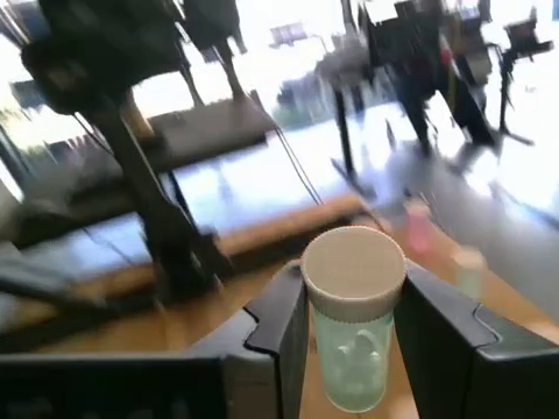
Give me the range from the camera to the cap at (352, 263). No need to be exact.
around 9 cm
